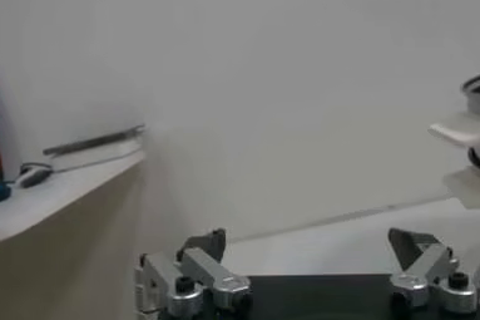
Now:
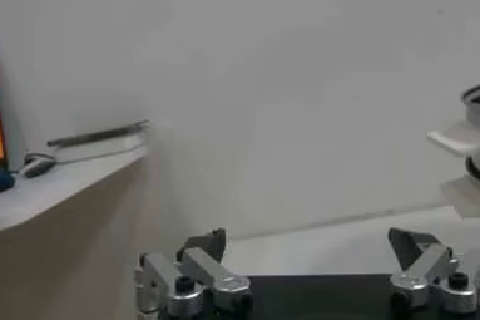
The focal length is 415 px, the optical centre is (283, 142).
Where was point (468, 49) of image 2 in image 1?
[463, 40]
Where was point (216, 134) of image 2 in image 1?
[213, 136]
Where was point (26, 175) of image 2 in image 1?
[23, 184]
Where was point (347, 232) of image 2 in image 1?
[350, 229]
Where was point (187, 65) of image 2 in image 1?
[181, 67]
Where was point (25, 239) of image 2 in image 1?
[24, 249]
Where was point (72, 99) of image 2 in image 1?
[66, 106]
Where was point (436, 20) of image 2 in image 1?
[431, 12]
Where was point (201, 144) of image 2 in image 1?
[198, 147]
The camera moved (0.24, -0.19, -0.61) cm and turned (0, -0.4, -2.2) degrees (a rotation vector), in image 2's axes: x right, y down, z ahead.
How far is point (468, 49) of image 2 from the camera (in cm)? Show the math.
Same point in image 1: (463, 40)
Lens distortion: small
With the camera's turn undone = (463, 40) rotated by (0, 0.4, 2.2) degrees = (470, 47)
Disparity in x = 470 − 468 = 2 px, too small to triangulate
Estimated depth ≈ 66.9 cm
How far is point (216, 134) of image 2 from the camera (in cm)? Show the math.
Same point in image 1: (213, 136)
Lens distortion: small
With the camera's turn undone = (213, 136) rotated by (0, 0.4, 2.2) degrees = (216, 133)
Disparity in y = 133 − 134 = -1 px, too small to triangulate
Estimated depth ≈ 73.2 cm
